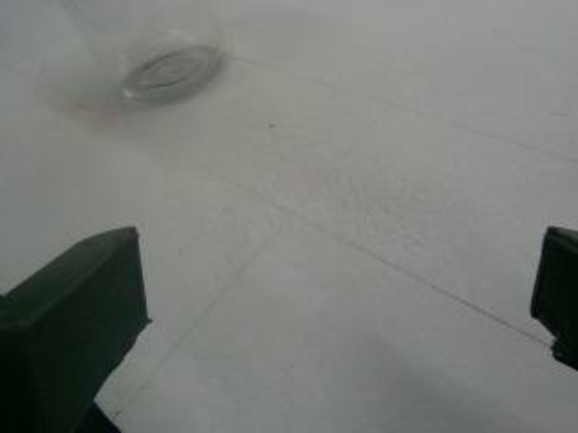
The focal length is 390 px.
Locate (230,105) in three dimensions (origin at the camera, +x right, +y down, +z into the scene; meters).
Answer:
(-0.037, -0.071, 0.250)

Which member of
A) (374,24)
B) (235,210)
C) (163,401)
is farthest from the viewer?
(374,24)

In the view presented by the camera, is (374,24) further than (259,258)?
Yes

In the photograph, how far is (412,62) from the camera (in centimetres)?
24.7

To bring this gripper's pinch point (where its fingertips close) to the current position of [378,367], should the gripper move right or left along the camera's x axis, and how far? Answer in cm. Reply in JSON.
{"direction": "right", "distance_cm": 2.0}

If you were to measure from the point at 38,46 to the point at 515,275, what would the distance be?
0.402 m

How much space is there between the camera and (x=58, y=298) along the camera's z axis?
0.064 meters

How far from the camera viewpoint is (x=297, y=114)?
234mm

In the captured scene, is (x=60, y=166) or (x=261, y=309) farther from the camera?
(x=60, y=166)

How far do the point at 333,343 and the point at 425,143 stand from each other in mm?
116

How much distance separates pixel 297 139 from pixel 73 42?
250 millimetres

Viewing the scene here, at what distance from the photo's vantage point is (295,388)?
0.141 meters

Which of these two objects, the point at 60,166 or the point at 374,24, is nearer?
the point at 60,166

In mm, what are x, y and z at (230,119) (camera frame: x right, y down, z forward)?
(-36, -59, 241)

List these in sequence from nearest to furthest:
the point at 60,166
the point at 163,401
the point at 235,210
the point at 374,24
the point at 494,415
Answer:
the point at 494,415, the point at 163,401, the point at 235,210, the point at 60,166, the point at 374,24

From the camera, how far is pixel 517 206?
6.73 inches

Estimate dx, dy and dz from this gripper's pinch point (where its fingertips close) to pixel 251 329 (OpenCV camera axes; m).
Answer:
(-0.027, 0.039, 0.046)

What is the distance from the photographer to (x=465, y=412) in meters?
0.128

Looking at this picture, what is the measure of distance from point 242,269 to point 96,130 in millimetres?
154

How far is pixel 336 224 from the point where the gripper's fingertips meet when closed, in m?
0.070

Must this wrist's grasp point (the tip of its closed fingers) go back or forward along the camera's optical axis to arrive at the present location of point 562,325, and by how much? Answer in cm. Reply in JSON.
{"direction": "back", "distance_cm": 3.3}

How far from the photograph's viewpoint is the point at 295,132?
22.4 centimetres

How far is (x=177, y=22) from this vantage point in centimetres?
31.9

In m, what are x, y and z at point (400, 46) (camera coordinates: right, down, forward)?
(0.075, -0.115, 0.261)

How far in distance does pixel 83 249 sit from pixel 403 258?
0.124 meters

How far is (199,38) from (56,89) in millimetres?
114

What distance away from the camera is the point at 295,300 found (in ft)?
0.532
